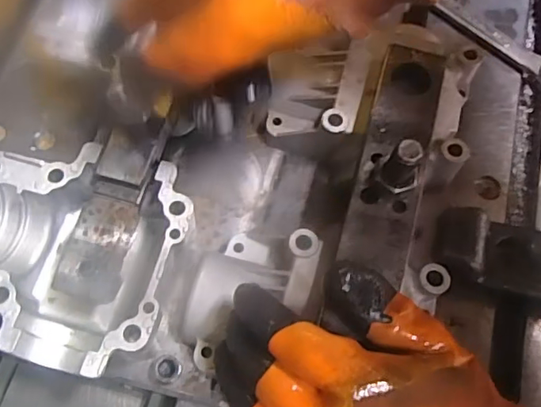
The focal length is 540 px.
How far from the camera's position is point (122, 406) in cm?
34.1

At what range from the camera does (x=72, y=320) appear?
1.069 ft

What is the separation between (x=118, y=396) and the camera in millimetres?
344

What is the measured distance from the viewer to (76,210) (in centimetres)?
35.6

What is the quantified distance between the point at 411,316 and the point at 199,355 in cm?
12.7

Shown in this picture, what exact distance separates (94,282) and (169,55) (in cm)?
13.4

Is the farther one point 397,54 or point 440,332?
point 397,54

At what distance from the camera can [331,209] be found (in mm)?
379

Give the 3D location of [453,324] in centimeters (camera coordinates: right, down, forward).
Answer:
(12.7, 8.4, 37.6)

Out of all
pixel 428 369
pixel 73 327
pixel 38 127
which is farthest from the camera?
pixel 38 127

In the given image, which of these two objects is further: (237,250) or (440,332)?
(237,250)

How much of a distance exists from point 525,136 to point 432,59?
147mm

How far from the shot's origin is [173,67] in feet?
0.87

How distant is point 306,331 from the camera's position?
252 millimetres

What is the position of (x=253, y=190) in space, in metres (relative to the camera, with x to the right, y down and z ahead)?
(-0.013, -0.009, 0.384)

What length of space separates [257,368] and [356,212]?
10.8 centimetres

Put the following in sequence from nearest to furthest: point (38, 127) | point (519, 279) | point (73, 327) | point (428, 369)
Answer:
point (428, 369) → point (73, 327) → point (519, 279) → point (38, 127)

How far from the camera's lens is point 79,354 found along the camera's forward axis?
0.31 m

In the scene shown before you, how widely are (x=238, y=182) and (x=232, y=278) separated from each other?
0.09 metres

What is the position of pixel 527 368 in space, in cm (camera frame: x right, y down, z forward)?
(17.7, 11.4, 37.4)

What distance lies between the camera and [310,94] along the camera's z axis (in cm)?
38.6

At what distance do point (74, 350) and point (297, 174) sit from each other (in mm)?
190

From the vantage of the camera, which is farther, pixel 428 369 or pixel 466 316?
pixel 466 316
